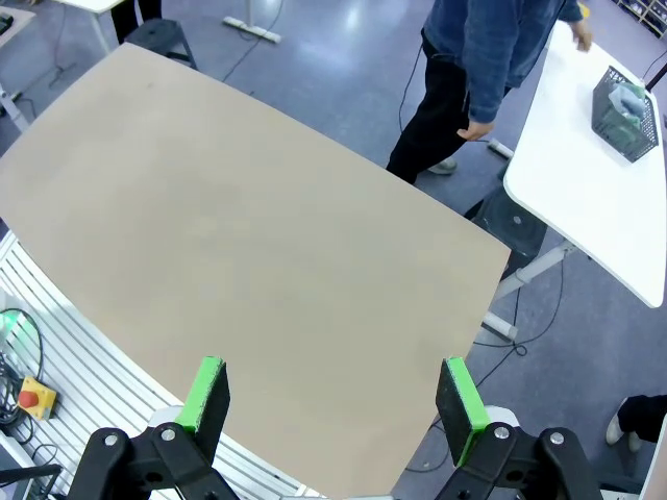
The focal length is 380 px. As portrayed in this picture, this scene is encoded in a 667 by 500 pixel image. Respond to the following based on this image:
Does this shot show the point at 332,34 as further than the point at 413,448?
Yes

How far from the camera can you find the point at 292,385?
60.3cm

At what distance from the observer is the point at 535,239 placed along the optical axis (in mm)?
1304

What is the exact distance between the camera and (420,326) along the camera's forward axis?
0.664m

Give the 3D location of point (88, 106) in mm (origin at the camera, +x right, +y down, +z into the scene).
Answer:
(-641, -396, 776)

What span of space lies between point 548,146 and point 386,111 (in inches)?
50.56

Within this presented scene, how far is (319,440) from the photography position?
1.886ft

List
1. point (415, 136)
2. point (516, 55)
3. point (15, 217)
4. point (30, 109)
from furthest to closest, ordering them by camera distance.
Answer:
point (30, 109)
point (415, 136)
point (516, 55)
point (15, 217)

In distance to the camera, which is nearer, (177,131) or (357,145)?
(177,131)

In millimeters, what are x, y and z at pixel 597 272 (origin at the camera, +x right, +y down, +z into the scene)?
(1497, 75, 1789)

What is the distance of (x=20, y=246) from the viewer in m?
0.757

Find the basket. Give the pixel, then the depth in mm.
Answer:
(627, 114), 823 mm

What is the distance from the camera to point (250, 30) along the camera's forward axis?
2156 mm

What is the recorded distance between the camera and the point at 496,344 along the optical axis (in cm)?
159.7

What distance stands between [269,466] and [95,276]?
1.653 feet

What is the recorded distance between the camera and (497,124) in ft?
6.885

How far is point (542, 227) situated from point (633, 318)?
1112 millimetres

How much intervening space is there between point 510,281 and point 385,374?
2.672 ft
